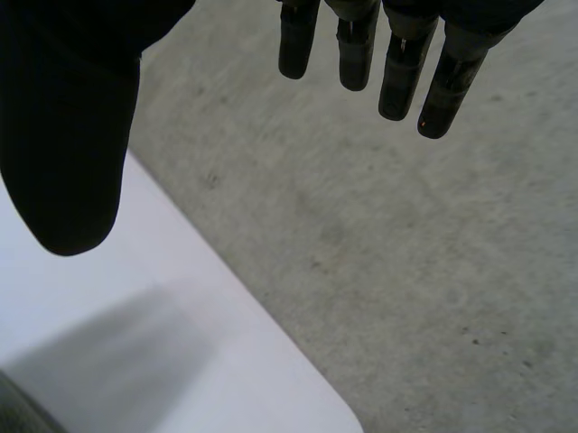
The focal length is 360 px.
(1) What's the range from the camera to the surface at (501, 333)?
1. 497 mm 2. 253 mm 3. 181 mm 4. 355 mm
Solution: 1. 497 mm
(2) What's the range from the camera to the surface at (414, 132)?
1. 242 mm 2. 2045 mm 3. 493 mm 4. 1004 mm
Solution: 3. 493 mm
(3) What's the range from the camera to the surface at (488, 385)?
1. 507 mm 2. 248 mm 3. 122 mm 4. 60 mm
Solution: 1. 507 mm
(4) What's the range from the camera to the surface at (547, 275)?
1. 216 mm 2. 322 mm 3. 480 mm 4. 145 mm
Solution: 3. 480 mm
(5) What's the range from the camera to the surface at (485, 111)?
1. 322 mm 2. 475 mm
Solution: 2. 475 mm
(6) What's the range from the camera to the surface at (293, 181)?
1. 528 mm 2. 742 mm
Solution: 1. 528 mm
